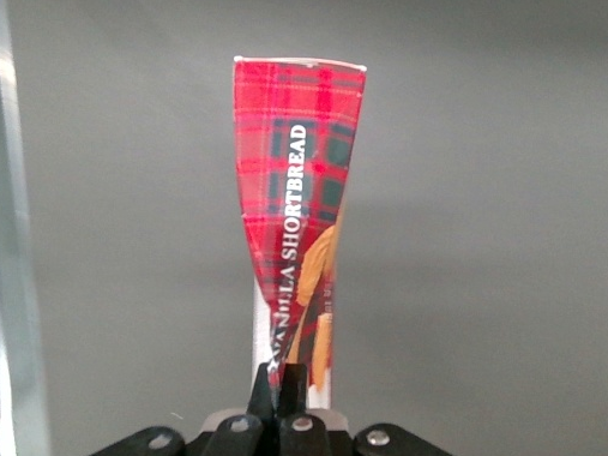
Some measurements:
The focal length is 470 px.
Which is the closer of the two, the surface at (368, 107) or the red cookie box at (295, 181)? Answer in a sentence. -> The red cookie box at (295, 181) is nearer.
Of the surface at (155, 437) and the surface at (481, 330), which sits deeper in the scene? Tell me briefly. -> Probably the surface at (481, 330).
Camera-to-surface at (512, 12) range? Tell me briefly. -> Roughly 55.0 cm from the viewpoint.
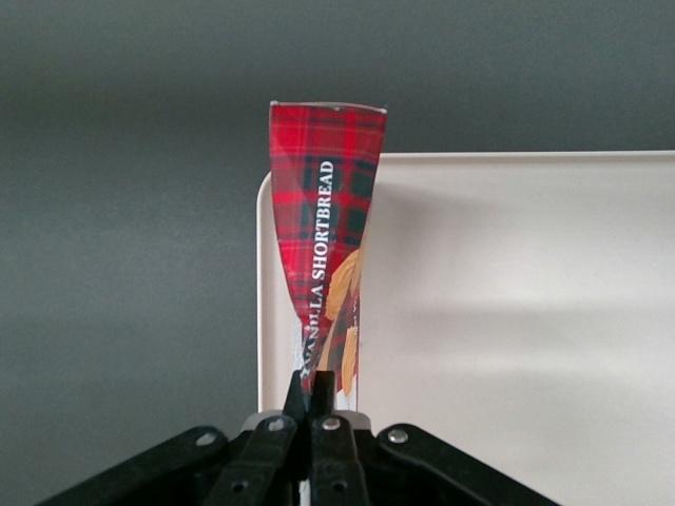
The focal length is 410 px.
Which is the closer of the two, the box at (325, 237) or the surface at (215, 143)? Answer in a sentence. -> The box at (325, 237) is nearer.
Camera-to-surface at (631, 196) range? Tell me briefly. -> Roughly 27.9 cm from the viewpoint.
